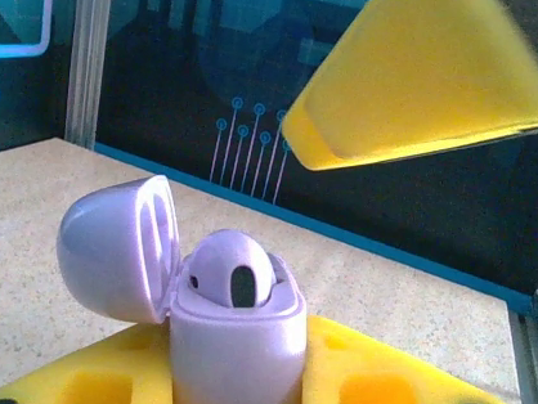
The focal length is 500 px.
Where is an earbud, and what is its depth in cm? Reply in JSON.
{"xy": [232, 269], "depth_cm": 7.1}
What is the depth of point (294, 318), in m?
0.068
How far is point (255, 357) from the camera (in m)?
0.066
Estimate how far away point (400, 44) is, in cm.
8.5
